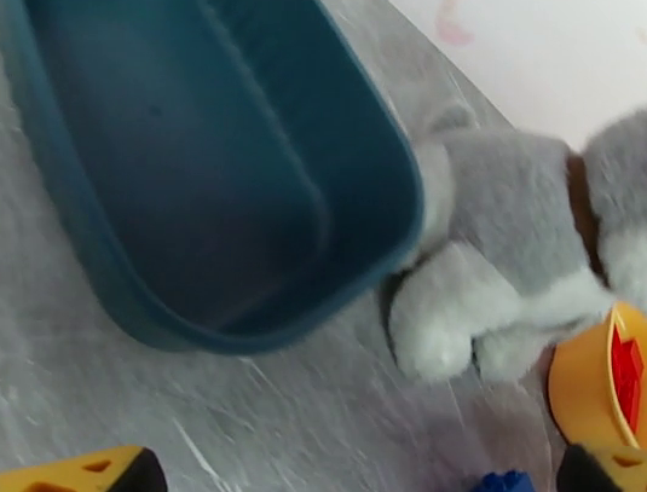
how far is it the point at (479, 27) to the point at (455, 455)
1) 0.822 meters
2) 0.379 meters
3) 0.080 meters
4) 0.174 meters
2
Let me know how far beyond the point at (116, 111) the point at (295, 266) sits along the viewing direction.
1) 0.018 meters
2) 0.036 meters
2
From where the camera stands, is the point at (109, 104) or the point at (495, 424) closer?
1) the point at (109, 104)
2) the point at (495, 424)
1
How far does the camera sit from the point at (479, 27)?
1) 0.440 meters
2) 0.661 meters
1
